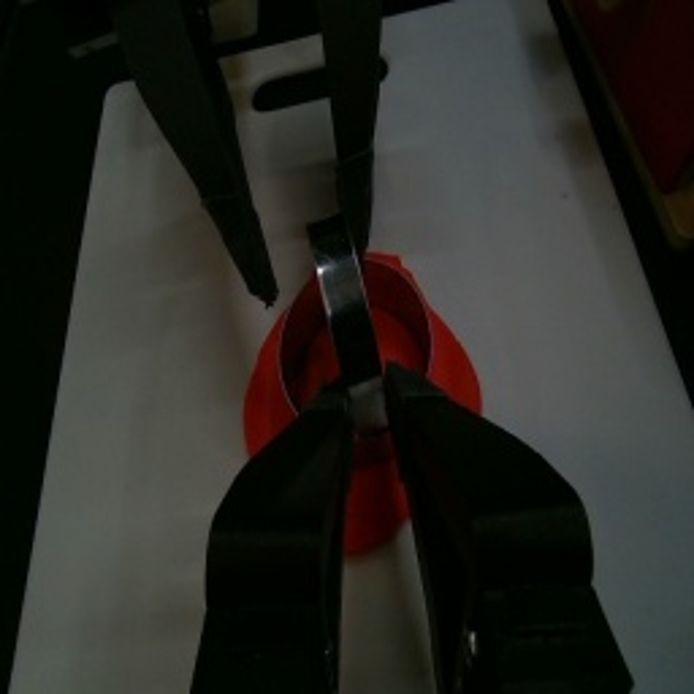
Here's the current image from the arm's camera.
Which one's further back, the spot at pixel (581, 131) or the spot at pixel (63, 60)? spot at pixel (63, 60)
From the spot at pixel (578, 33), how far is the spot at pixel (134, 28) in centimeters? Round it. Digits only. 24
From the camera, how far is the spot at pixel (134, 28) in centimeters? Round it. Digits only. 13
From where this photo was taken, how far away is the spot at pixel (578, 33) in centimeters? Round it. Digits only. 24
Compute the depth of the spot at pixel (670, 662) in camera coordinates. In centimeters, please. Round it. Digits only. 14
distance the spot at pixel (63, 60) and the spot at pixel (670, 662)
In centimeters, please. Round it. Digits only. 42
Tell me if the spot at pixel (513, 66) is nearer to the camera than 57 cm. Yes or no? yes
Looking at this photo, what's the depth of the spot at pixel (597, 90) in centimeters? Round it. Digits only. 23
